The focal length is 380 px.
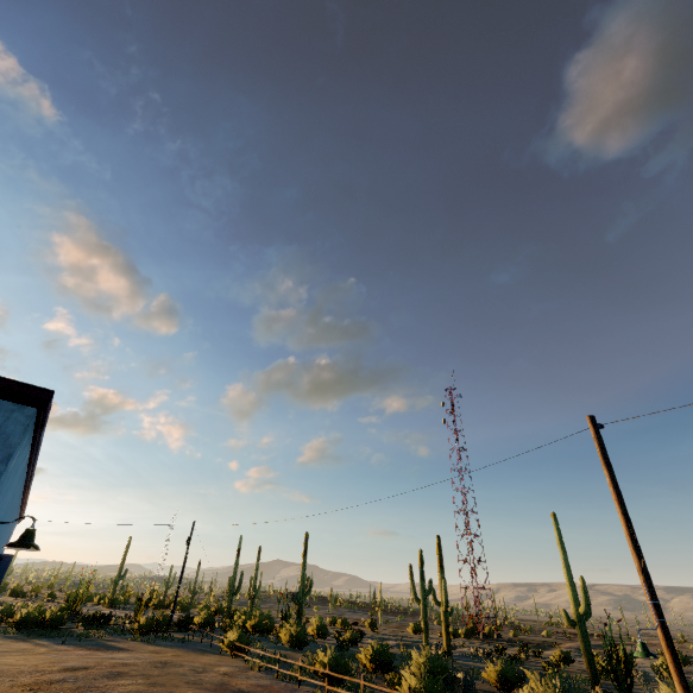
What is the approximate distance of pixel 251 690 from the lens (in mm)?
15630

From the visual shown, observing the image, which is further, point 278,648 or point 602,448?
point 278,648

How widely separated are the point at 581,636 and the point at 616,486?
24.4 meters

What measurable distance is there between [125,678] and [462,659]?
31368 mm

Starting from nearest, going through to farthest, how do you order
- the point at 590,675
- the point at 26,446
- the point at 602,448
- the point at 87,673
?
the point at 26,446
the point at 602,448
the point at 87,673
the point at 590,675

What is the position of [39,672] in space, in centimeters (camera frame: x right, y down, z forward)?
(-1253, 1332, 1535)

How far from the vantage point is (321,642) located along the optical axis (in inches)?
1429

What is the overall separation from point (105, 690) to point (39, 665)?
21.8ft

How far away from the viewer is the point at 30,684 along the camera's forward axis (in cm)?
1342

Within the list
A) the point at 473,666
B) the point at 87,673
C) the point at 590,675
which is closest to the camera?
the point at 87,673

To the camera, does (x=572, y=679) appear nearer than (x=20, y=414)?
No

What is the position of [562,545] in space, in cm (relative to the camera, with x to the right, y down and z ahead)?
(1606, 1479, 2829)

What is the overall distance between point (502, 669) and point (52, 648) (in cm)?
2600

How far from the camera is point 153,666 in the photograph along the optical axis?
60.8 ft

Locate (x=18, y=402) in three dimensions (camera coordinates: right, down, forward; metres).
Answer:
(-4.18, 0.72, 4.81)

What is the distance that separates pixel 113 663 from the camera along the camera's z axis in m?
18.1

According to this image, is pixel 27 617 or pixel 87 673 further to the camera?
pixel 27 617

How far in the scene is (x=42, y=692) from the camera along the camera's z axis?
1257 centimetres

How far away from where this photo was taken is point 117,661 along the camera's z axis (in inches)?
738

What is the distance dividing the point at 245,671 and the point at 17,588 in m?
72.1

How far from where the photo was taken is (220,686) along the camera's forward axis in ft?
50.8

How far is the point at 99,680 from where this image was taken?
1461 cm

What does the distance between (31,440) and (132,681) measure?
48.4ft
